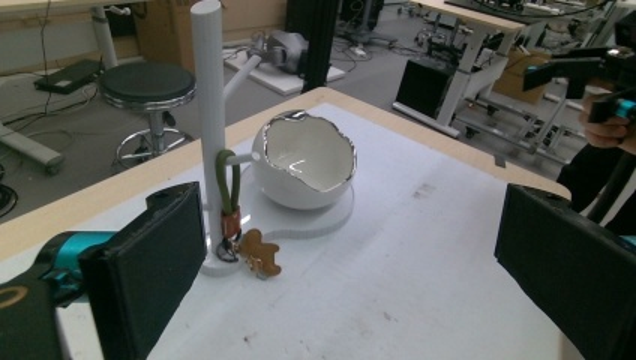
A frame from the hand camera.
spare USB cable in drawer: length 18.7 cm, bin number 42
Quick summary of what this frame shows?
A gripper's two black jaws face a white-topped table holding a white bowl with a wavy silver rim on a stand, with a brown charm on a green strap hanging from the stand and a cluttered lab behind.
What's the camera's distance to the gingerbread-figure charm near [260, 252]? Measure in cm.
35.0
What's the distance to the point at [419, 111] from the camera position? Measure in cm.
226.6
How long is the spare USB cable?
The spare USB cable is 18.7 cm long.
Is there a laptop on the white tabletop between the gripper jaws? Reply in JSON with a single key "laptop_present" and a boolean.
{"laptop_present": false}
